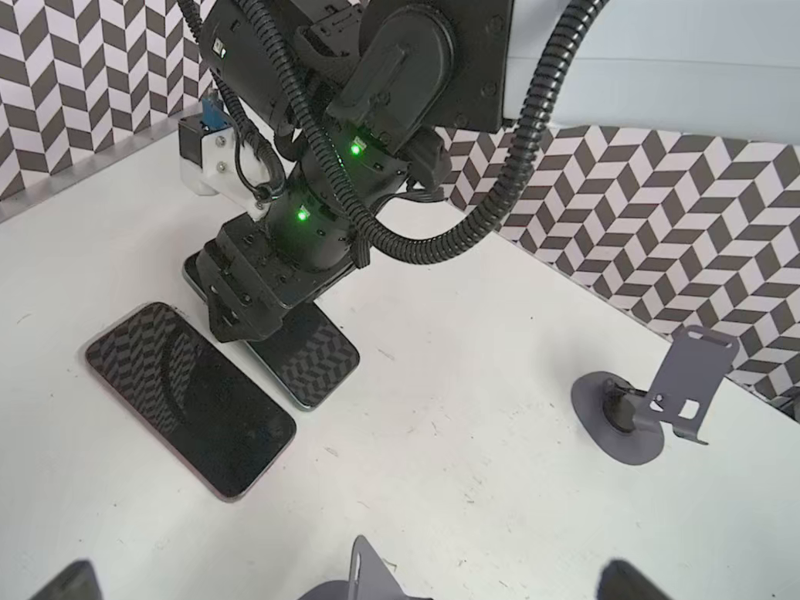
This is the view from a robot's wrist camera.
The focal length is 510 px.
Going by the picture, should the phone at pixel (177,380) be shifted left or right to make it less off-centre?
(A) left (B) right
B
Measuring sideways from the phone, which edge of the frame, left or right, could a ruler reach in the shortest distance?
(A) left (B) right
A
